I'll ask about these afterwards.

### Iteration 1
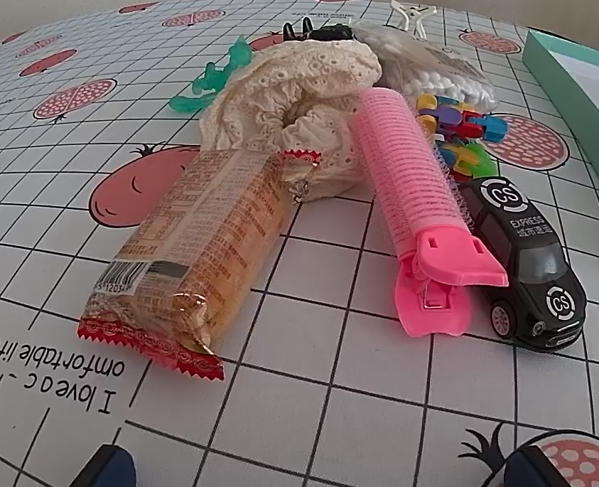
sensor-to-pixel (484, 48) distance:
34.8 cm.
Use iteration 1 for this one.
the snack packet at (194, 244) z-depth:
13.4 cm.

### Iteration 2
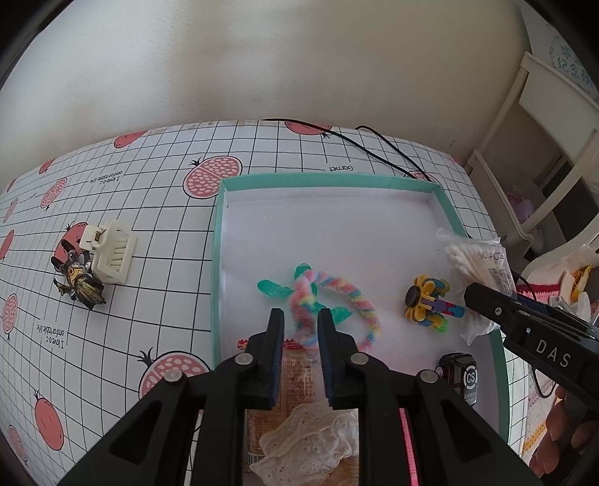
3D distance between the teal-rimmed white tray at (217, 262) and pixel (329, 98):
32.1 cm.
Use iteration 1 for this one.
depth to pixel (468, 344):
12.8 cm.
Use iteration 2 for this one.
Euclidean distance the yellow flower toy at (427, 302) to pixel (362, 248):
7.5 cm.
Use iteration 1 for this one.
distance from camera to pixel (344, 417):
11.3 cm.
